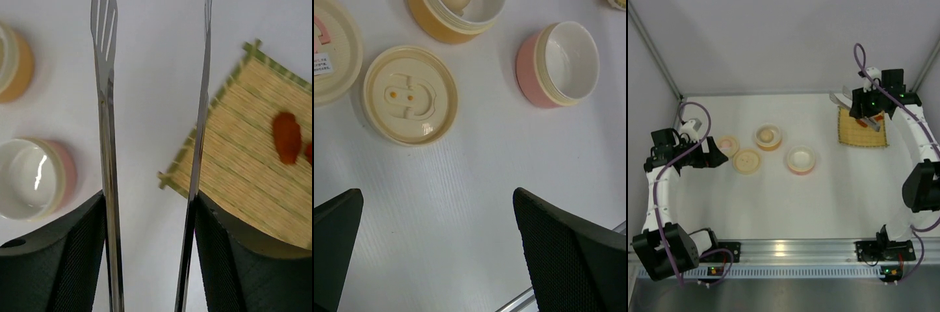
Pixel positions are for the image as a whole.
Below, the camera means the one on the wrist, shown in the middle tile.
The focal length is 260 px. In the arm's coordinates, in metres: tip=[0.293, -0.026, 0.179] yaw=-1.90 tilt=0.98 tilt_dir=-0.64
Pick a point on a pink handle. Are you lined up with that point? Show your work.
Pink handle: pixel (314, 16)
Where the gripper would land if lowered vertically: (378, 184)
Offset right in the image ≈ -0.070 m
Offset up in the image ≈ 0.167 m
Image right, in the arm's axes = (cos(yaw), sin(yaw)) = (cos(-1.90), sin(-1.90)) = (-0.323, -0.946)
Image up, in the arm's axes = (-sin(yaw), cos(yaw)) = (0.946, -0.323)
Move = offset right × image right + offset up × image up = -0.070 × (-0.323, -0.946) + 0.167 × (0.946, -0.323) = (0.181, 0.012) m
Goal = tip + move = (0.293, -0.026) + (0.181, 0.012) = (0.474, -0.014) m
Distance to move = √(0.181² + 0.012²) = 0.181 m
Lined up (within 0.02 m)? 0.181 ≥ 0.02, so no
